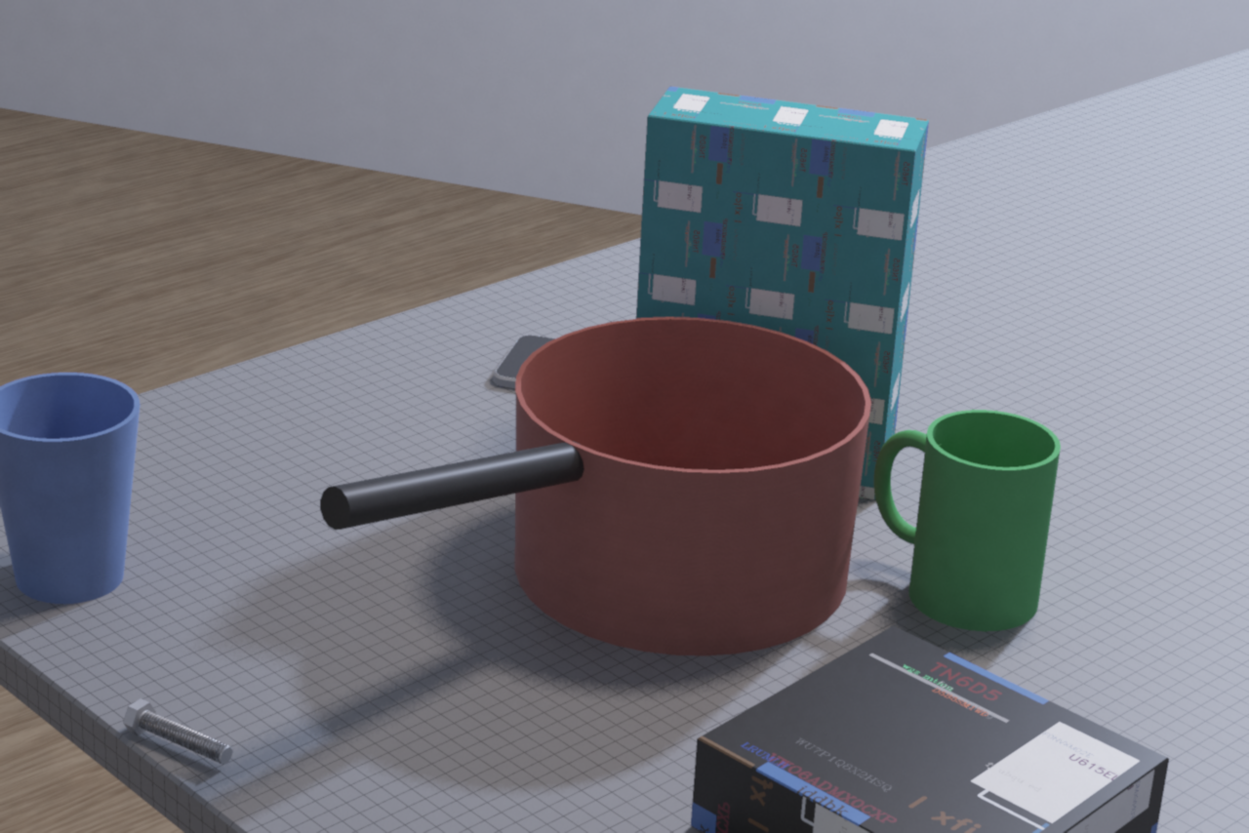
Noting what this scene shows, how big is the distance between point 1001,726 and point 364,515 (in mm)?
330

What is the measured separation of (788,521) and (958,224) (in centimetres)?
67.2

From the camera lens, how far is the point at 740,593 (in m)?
1.38

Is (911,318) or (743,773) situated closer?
(743,773)

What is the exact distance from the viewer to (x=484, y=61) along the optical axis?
4027mm

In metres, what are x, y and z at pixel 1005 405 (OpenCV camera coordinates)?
(0.254, -0.007, 1.703)

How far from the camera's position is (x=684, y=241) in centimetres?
153.0

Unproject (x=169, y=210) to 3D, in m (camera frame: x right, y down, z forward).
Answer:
(-0.708, -0.321, 3.971)

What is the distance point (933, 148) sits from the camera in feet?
7.03

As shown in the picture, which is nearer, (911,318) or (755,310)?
(755,310)

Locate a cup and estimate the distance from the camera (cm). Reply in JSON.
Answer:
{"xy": [67, 483], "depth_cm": 137.2}

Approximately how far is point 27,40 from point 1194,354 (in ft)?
9.54

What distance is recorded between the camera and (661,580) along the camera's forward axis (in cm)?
137.8

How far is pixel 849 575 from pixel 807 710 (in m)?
0.24

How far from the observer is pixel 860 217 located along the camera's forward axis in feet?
4.91

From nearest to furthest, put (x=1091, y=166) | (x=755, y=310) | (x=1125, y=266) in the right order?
(x=755, y=310) → (x=1125, y=266) → (x=1091, y=166)

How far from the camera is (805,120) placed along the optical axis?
4.944ft

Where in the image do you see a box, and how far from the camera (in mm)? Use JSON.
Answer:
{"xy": [786, 228], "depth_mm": 1510}

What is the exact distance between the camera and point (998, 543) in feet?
4.63
